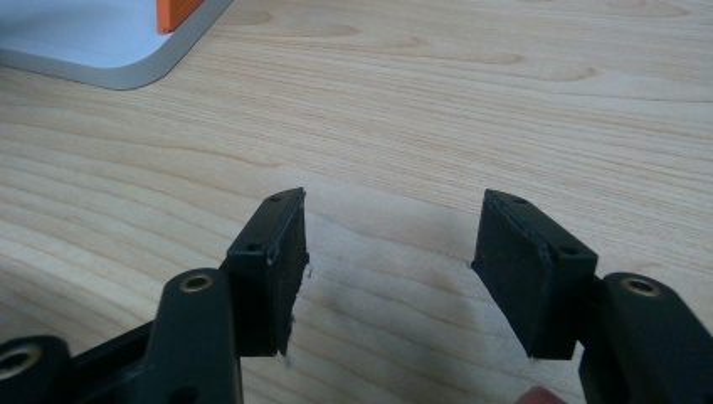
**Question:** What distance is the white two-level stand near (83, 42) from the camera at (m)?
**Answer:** 0.178m

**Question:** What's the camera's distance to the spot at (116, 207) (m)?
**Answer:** 0.139m

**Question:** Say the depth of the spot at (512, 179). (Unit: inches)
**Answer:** 5.6in

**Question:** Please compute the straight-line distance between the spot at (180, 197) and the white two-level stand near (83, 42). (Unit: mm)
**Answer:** 108mm

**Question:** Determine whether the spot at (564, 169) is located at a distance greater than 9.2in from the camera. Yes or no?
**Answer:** no

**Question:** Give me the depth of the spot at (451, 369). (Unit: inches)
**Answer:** 4.2in

